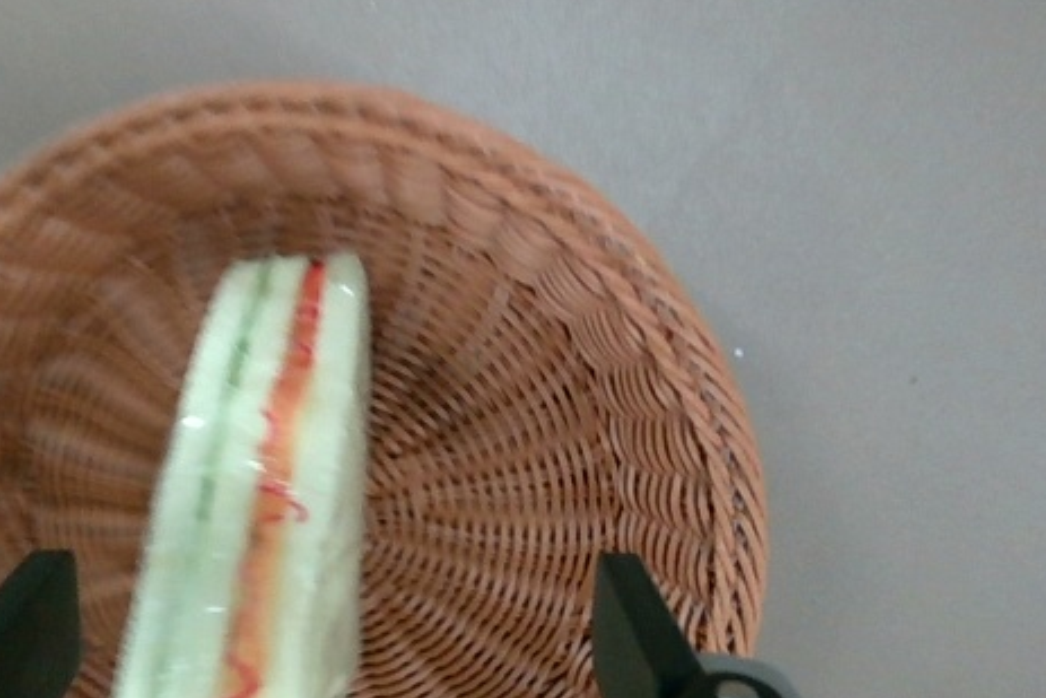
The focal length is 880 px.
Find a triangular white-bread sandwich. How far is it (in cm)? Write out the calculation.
Position in the image: (256, 522)
Edge pixels: (149, 516), (359, 558)
Size in pixels = sqrt((359 - 149)^2 + (558 - 516)^2) = 214 px
True size: about 6.0 cm
Depth = focal length * true size / size in pixels = 880 * 6.0 / 214 = 24.7 cm
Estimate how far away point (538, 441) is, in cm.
30.7
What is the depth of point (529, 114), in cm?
30.2
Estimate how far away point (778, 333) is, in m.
0.31
